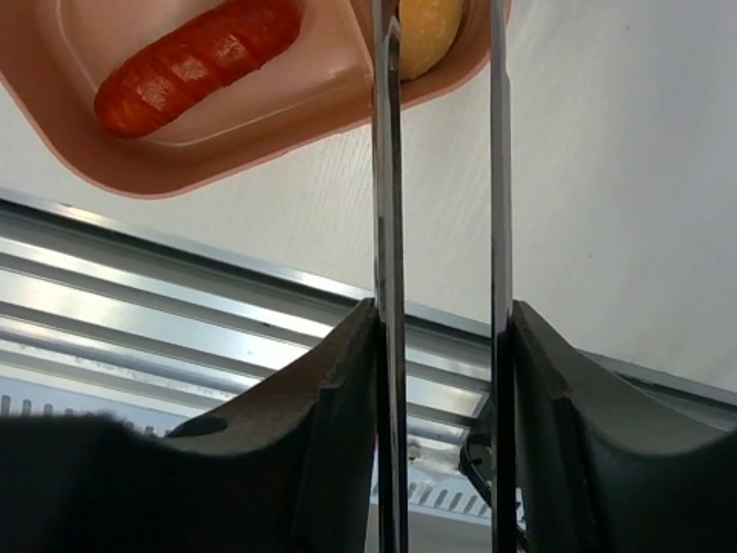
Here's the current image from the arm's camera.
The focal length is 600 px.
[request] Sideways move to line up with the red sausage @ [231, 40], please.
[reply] 8.1 cm to the left
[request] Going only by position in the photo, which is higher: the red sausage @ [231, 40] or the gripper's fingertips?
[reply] the red sausage @ [231, 40]
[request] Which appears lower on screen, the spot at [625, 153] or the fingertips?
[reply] the fingertips
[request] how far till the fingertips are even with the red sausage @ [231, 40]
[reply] 12.3 cm
